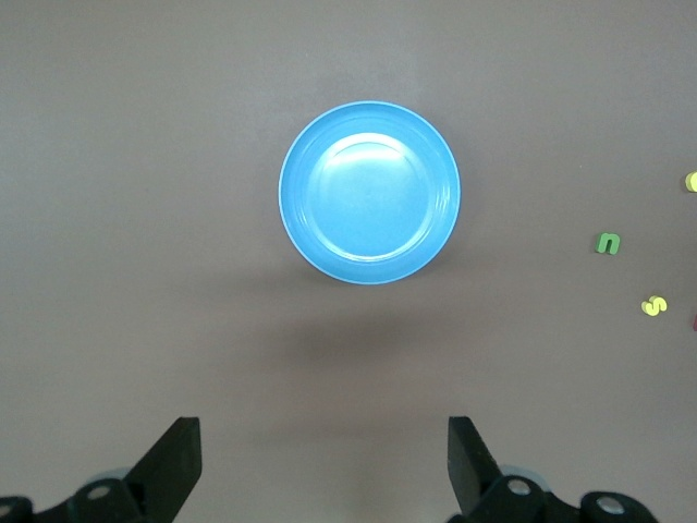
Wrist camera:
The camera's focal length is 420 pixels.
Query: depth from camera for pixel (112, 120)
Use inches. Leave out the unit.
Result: 18.2
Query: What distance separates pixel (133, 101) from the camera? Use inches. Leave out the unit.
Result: 18.1
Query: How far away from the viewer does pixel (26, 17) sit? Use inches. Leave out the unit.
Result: 17.4
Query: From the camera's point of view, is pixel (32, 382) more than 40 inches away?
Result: No
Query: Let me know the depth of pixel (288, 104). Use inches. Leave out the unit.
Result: 18.2
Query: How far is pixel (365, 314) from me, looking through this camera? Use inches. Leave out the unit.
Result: 20.1
